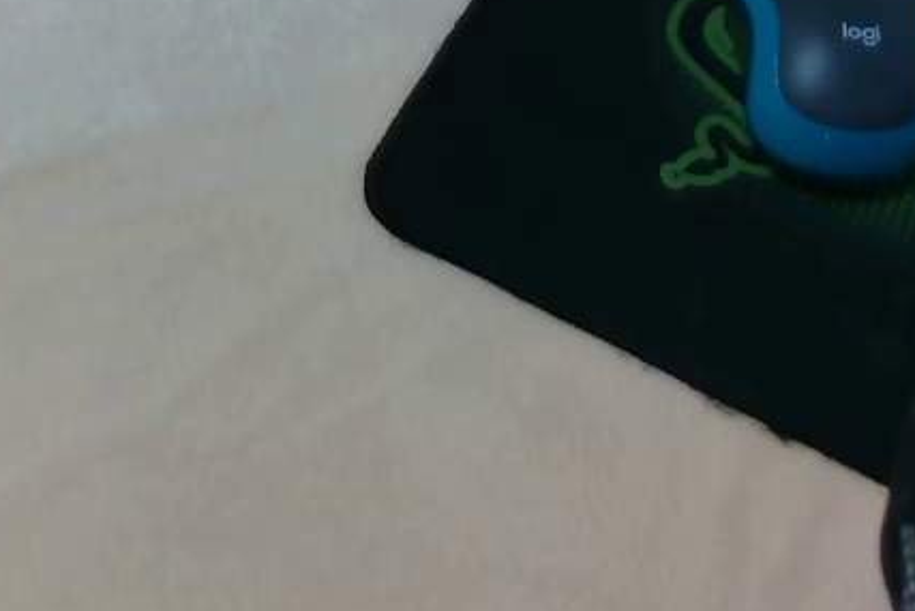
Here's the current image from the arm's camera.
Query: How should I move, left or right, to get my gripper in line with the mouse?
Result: Right.
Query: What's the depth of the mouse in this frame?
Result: ~37.3cm.
